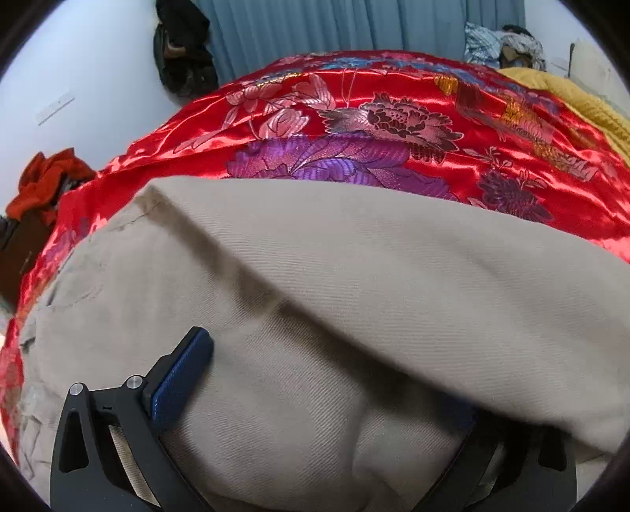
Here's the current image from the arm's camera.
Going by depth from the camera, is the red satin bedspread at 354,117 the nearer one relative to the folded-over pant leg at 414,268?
no
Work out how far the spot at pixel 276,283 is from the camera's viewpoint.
0.075m
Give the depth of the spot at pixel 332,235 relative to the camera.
0.081m
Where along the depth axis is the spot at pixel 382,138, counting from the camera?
0.181m
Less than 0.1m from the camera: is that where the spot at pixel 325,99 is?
no
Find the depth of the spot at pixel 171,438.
0.061m
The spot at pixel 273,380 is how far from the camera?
0.075m
